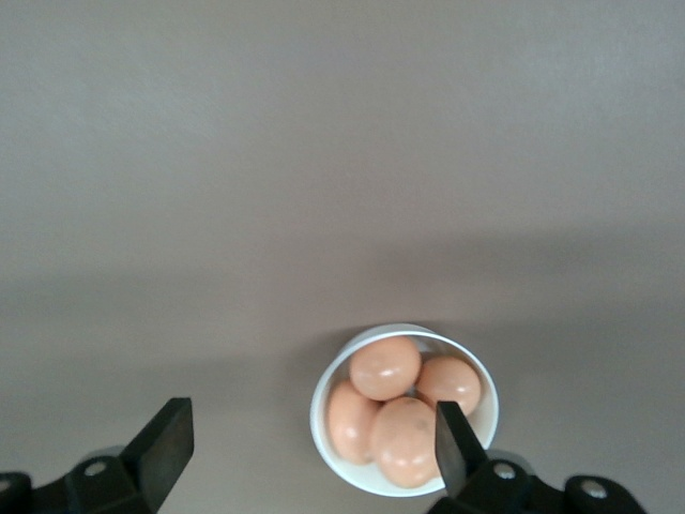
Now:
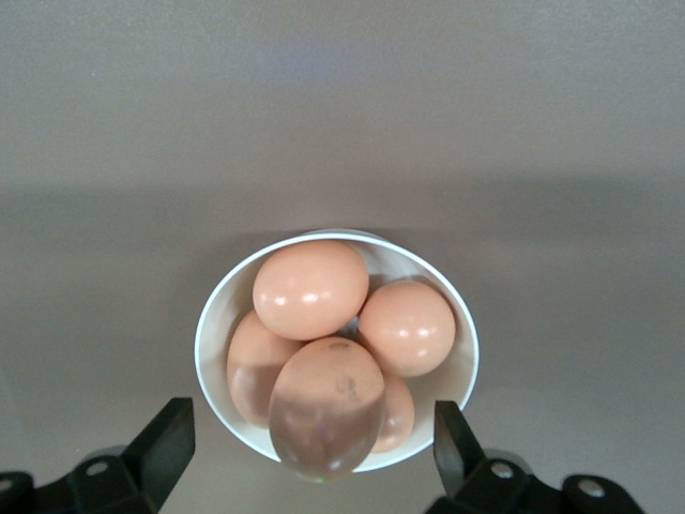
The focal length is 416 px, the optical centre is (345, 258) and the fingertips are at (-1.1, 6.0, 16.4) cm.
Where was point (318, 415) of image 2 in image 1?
[407, 447]
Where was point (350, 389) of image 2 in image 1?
[425, 427]
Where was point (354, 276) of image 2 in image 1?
[412, 357]
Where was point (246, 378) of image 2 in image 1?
[346, 428]
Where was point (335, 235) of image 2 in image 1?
[398, 331]
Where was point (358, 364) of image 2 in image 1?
[425, 413]
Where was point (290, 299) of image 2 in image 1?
[376, 374]
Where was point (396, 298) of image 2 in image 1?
[440, 368]
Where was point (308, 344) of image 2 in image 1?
[389, 402]
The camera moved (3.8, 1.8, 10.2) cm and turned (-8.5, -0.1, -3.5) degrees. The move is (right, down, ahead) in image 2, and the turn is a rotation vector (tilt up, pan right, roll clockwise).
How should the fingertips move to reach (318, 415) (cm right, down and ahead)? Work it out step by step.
Match in image 1: (407, 447)
Lens distortion: small
With the camera's turn undone = (407, 447) rotated by (8.5, 0.1, 3.5) degrees = (395, 380)
Disparity in x = 395 - 318 = 77 px
Pixels from centre = 395 - 345 = 50 px
Depth = (focal length · move right - pixels from centre · move ahead) / disparity = (416 · 3.8 - 50 · 10.2) / 77 = (1580.8 - 510) / 77 = 1070.8 / 77 = 13.9 cm
Right of the camera = (x - centre x) · depth / focal length = (318 - 345) · 13.9 / 416 = -0.9 cm
Down from the camera = (y - centre y) · depth / focal length = (415 - 258) · 13.9 / 416 = 5.2 cm
Offset = (right, down, depth) - fingertips = (-0.9, 5.2, 13.9) - (-1.1, 6.0, 16.4) = (0.2, -0.8, -2.5) cm
Between the fingers? yes
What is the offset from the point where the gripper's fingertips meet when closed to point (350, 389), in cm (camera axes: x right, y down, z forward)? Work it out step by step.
Match in image 1: (425, 427)
Lens distortion: small
With the camera's turn undone = (425, 427) rotated by (8.5, 0.1, 3.5) degrees = (414, 363)
Disparity in x = 414 - 350 = 64 px
Pixels from centre = 414 - 345 = 69 px
Depth = (focal length · move right - pixels from centre · move ahead) / disparity = (416 · 3.8 - 69 · 10.2) / 64 = (1580.8 - 703.8) / 64 = 877 / 64 = 13.7 cm
Right of the camera = (x - centre x) · depth / focal length = (350 - 345) · 13.7 / 416 = 0.2 cm
Down from the camera = (y - centre y) · depth / focal length = (389 - 258) · 13.7 / 416 = 4.3 cm
Offset = (right, down, depth) - fingertips = (0.2, 4.3, 13.7) - (-1.1, 6.0, 16.4) = (1.3, -1.7, -2.7) cm
Between the fingers? no
